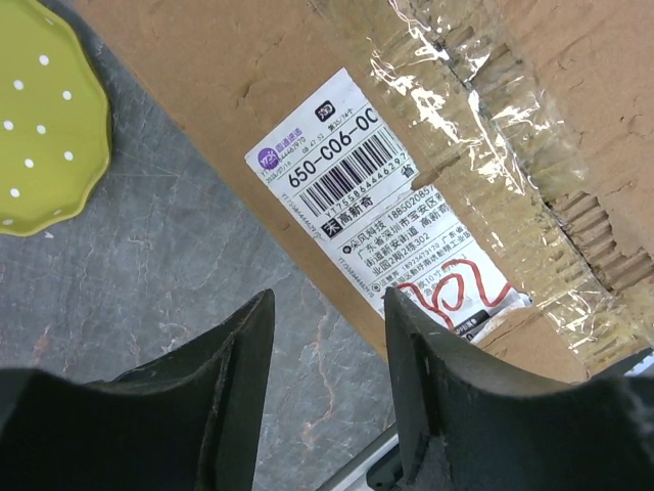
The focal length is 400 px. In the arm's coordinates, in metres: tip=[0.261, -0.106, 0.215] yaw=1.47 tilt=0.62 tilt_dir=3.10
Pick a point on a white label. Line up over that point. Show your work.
White label: at (377, 206)
Where the gripper would land: (330, 281)
Error right in the image ≈ 0.018 m
Error up in the image ≈ 0.031 m
Image right, in the arm's axes = (cos(yaw), sin(yaw)) = (cos(1.47), sin(1.47)) = (0.101, 0.995)
Image up, in the arm's axes = (-sin(yaw), cos(yaw)) = (-0.995, 0.101)
Move = error right × image right + error up × image up = 0.018 × (0.101, 0.995) + 0.031 × (-0.995, 0.101) = (-0.029, 0.021) m
Goal = tip + move = (0.261, -0.106) + (-0.029, 0.021) = (0.232, -0.085) m
Distance to move = √((-0.029)² + 0.021²) = 0.036 m
Already lined up (within 0.02 m)? 0.036 ≥ 0.02, so no
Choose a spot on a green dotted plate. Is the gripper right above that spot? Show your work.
Green dotted plate: at (42, 123)
Where the gripper would land: (330, 281)
Error right in the image ≈ -0.242 m
Error up in the image ≈ 0.071 m
Image right, in the arm's axes = (cos(yaw), sin(yaw)) = (cos(1.47), sin(1.47)) = (0.101, 0.995)
Image up, in the arm's axes = (-sin(yaw), cos(yaw)) = (-0.995, 0.101)
Move = error right × image right + error up × image up = -0.242 × (0.101, 0.995) + 0.071 × (-0.995, 0.101) = (-0.095, -0.234) m
Goal = tip + move = (0.261, -0.106) + (-0.095, -0.234) = (0.166, -0.340) m
Distance to move = √((-0.095)² + (-0.234)²) = 0.253 m
Lined up (within 0.02 m)? 0.253 ≥ 0.02, so no
